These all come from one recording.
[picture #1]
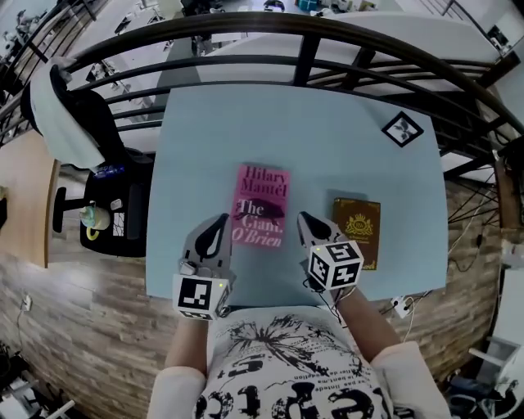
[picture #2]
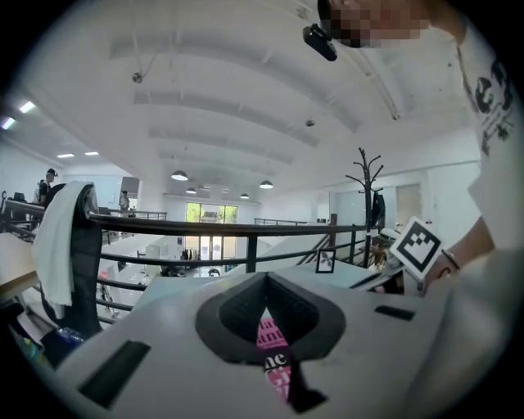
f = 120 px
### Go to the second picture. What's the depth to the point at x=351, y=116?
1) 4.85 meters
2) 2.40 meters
2)

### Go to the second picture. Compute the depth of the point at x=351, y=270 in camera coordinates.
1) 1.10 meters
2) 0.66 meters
2)

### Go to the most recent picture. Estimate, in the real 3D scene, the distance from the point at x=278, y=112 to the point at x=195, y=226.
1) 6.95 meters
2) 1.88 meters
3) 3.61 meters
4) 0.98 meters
3)

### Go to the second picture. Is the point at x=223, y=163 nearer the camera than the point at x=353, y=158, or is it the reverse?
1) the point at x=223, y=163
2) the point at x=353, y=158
2)

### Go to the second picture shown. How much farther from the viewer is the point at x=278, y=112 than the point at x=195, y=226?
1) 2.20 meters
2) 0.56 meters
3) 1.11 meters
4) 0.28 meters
1)

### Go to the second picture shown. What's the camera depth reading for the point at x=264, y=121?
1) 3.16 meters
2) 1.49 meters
1)

